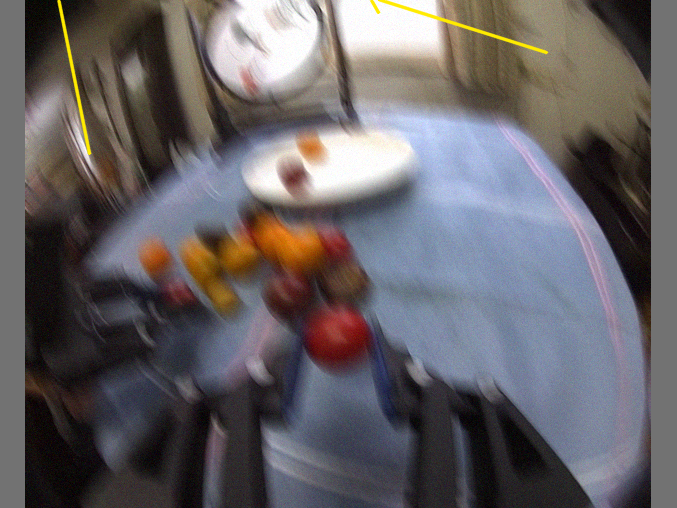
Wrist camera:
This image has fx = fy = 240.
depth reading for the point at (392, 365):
0.081 m.
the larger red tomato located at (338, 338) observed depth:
0.102 m.
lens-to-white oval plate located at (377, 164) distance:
0.344 m.
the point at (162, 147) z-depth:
1.199 m.
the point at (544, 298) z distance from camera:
0.156 m.
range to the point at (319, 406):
0.143 m.
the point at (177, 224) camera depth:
0.335 m.
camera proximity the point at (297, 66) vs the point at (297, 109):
The point at (297, 66).
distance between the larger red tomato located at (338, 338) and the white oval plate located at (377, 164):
0.311 m.
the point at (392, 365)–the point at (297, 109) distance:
1.347 m.
